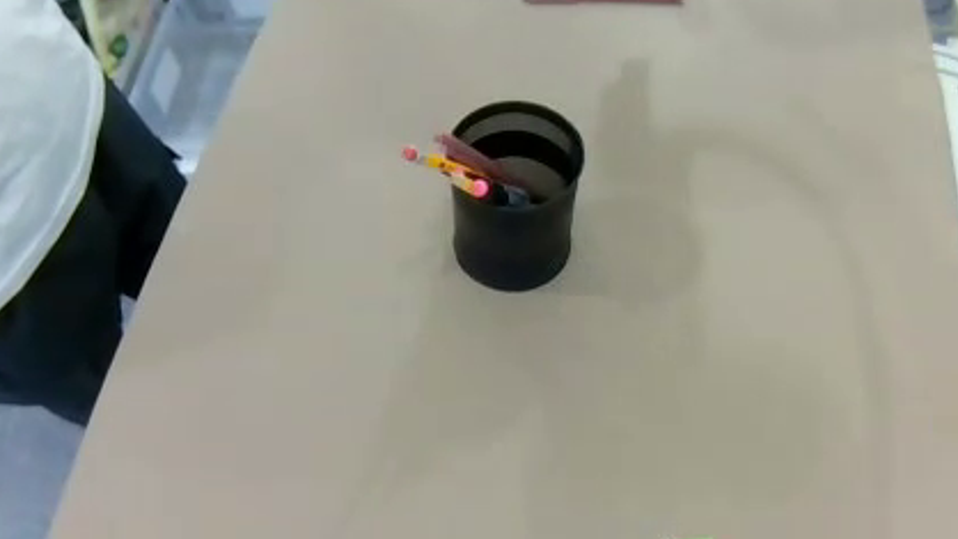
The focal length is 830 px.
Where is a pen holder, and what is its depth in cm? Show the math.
Pixel: (507, 246)
Opposite edges: (513, 290), (520, 104)
Apparent size = sqrt((520 - 513)**2 + (290 - 104)**2) = 186 px
Actual size ~ 12.3 cm
Depth = focal length * actual size / apparent size = 830 * 12.3 / 186 = 54.9 cm
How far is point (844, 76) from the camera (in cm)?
61.7
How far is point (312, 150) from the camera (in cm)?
62.0
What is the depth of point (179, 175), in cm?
97.1
